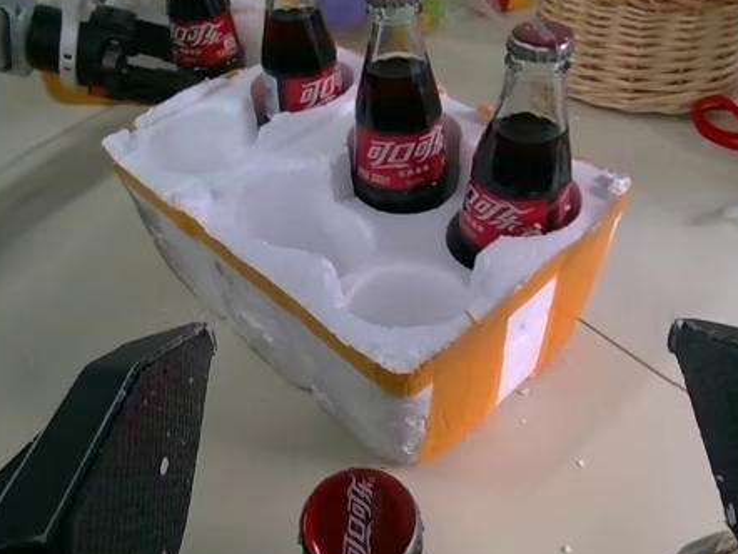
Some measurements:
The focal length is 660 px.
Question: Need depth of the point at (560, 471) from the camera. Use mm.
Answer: ~328 millimeters

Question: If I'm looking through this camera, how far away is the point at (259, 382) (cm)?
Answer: ~37.2 centimeters

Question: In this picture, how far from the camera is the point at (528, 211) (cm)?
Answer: ~30.9 centimeters

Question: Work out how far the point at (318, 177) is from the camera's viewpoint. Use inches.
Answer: ~14.5 inches

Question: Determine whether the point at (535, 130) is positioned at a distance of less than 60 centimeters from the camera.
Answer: yes

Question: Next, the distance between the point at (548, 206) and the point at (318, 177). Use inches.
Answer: ~5.0 inches

